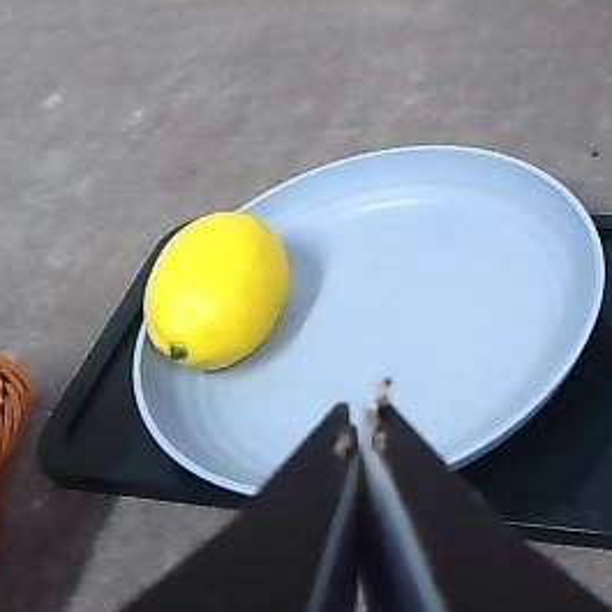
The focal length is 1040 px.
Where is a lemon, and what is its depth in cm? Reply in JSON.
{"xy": [218, 280], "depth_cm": 42.3}
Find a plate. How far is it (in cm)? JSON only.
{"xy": [449, 266], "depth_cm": 45.8}
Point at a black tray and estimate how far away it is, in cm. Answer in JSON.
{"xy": [599, 469], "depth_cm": 36.7}
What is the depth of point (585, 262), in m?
0.415
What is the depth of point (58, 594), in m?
0.392
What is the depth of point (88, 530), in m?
0.412
